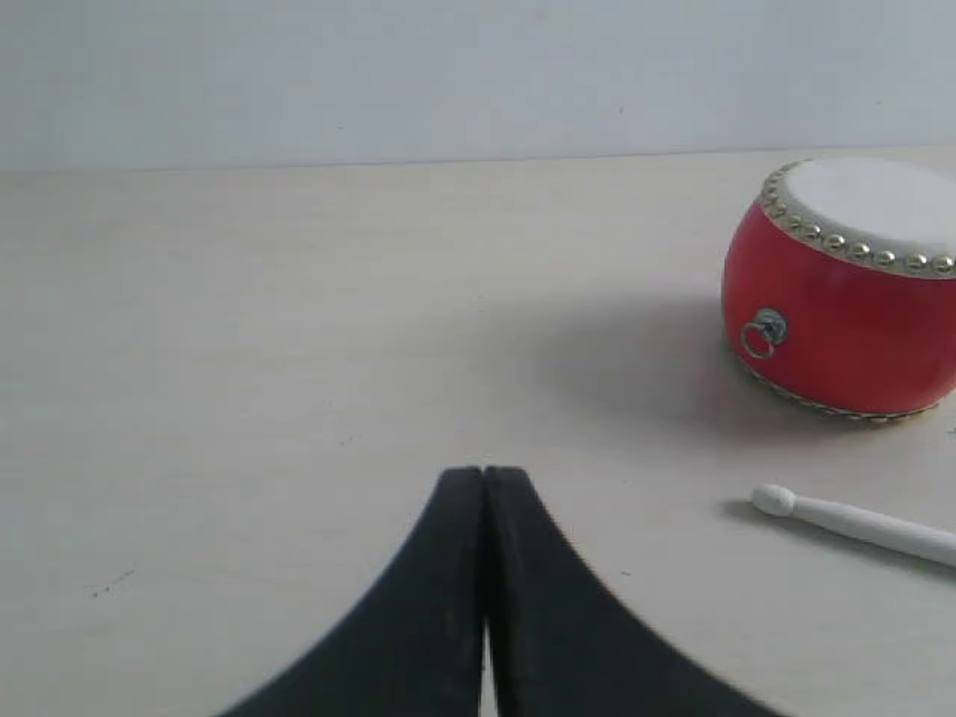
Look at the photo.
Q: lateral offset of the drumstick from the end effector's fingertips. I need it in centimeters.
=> Right 17cm
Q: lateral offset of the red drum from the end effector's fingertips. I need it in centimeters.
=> Right 17cm
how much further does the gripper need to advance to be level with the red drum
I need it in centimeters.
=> 23cm
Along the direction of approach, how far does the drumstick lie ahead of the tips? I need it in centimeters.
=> 18cm
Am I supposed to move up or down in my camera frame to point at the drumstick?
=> Down
